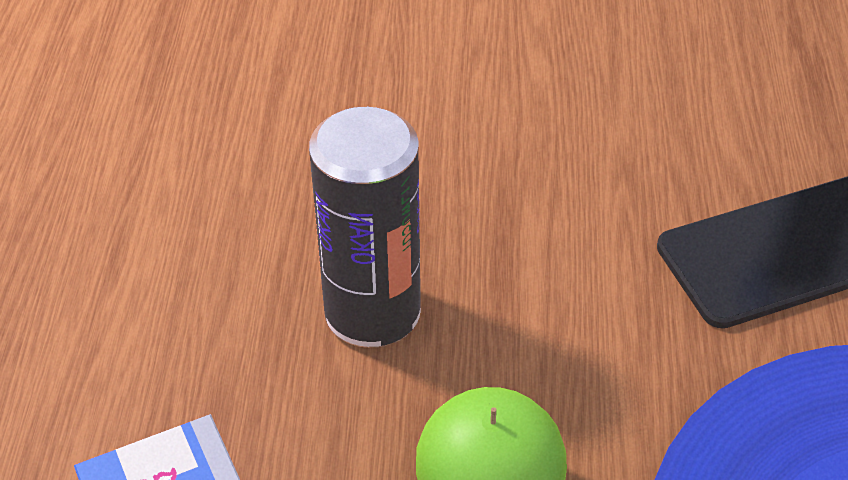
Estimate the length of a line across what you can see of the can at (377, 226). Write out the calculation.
True size: about 5.1 cm
Edge pixels: (317, 228), (419, 226)
Apparent size = sqrt((419 - 317)^2 + (228 - 226)^2) = 102 px
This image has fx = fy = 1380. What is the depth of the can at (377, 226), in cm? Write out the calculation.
Depth = focal length * true size / apparent size = 1380 * 5.1 / 102 = 69.0 cm
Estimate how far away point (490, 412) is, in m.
0.64
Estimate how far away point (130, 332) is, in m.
0.76
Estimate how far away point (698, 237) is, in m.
0.79
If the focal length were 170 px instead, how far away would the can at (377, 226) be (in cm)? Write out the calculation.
Depth = focal length * true size / apparent size = 170 * 5.1 / 102 = 8.5 cm
